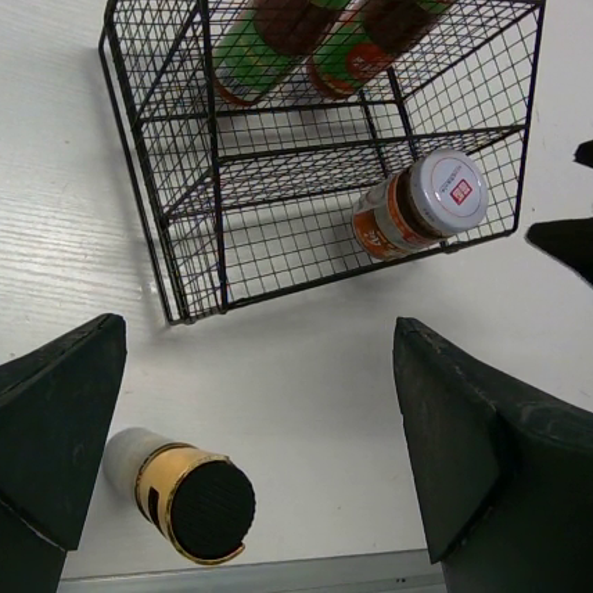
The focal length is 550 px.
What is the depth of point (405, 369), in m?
0.135
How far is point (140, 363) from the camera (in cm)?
39.0
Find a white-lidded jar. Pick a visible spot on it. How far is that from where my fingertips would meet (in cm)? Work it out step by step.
Where the fingertips would meet: at (256, 327), depth ≈ 14.9 cm
White-lidded jar: at (435, 198), depth ≈ 37.0 cm
Ahead = object depth - fingertip depth = 37.0 - 14.9 = 22.1 cm
Right of the fingertips ≈ 11.4 cm
Down from the fingertips ≈ -6.2 cm
Straight-line distance = √(ahead² + right² + down²) = √(22.1² + 11.4² + (-6.2)²) = 25.6 cm
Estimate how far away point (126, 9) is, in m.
0.394
